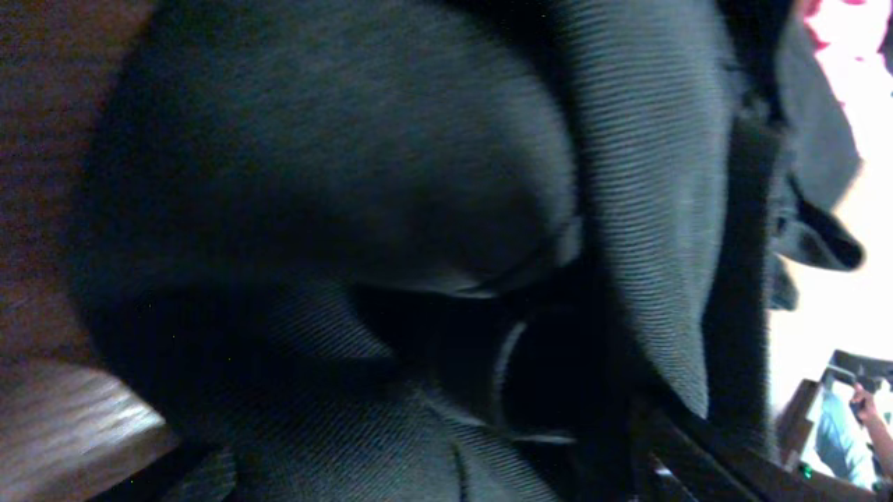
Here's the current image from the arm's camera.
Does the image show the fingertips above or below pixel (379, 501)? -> Above.
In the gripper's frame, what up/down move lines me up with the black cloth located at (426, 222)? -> Up: 40 millimeters.
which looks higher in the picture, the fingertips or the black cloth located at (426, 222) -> The black cloth located at (426, 222).
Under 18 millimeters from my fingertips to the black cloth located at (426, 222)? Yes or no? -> No.
